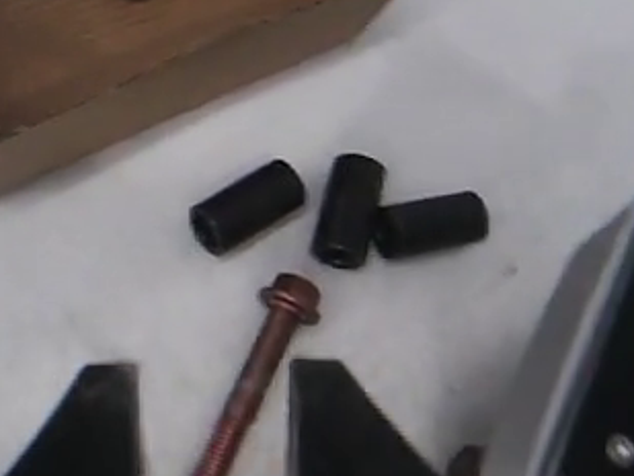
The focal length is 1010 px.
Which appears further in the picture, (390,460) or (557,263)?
(557,263)

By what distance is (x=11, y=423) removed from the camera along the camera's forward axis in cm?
27.8

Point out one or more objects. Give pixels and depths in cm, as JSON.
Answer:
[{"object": "open brown cardboard box", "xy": [60, 124], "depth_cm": 26.7}]

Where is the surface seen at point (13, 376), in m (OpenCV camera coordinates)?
(-0.085, 0.039, 0.282)

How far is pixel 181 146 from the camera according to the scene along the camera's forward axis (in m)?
0.320

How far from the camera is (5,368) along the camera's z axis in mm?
282

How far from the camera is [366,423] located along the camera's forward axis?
0.100 meters

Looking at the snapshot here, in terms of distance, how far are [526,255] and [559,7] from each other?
10.1 centimetres

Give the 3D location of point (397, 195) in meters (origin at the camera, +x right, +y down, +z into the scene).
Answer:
(0.026, -0.014, 0.342)

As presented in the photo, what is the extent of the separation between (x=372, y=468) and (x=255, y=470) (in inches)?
8.42

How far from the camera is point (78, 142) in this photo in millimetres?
290

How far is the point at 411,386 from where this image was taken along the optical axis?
32.4 centimetres

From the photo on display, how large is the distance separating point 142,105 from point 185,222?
0.041m

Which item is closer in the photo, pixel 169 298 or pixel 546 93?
pixel 169 298

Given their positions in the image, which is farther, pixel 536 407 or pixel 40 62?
pixel 40 62

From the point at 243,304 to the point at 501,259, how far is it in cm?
9.2

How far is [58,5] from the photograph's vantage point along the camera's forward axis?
31.8cm

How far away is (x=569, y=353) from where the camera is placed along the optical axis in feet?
0.670
